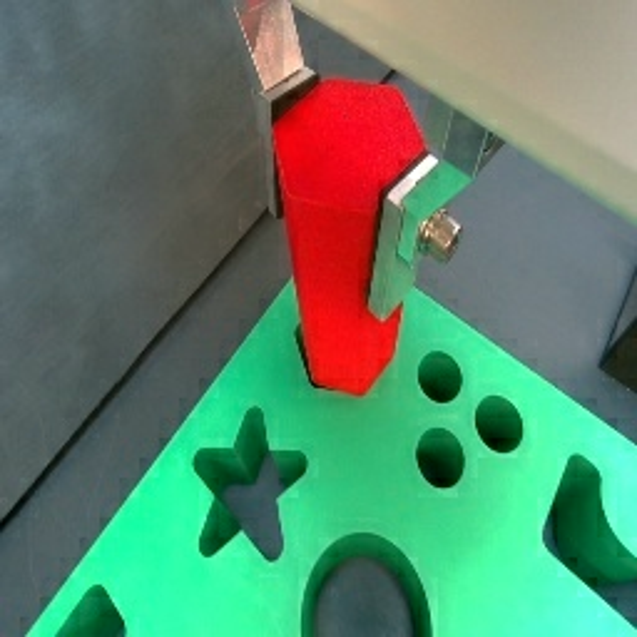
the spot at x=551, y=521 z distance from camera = 20.7 centimetres.
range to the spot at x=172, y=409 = 25.9 centimetres.
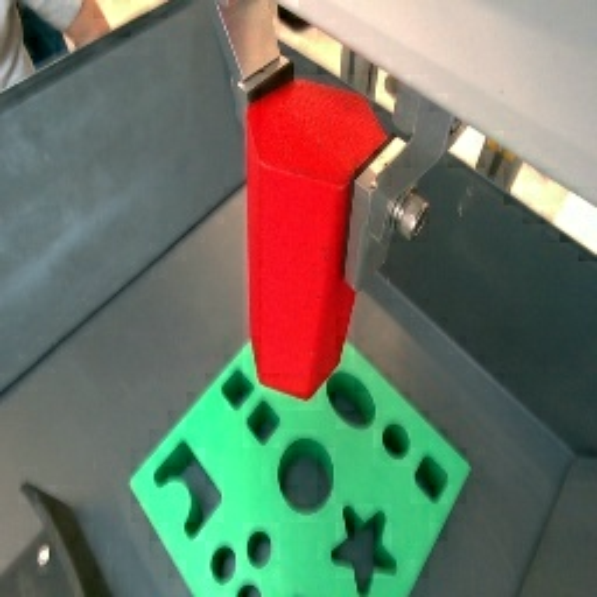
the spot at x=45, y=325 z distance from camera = 44.8 centimetres.
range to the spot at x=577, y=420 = 37.2 centimetres.
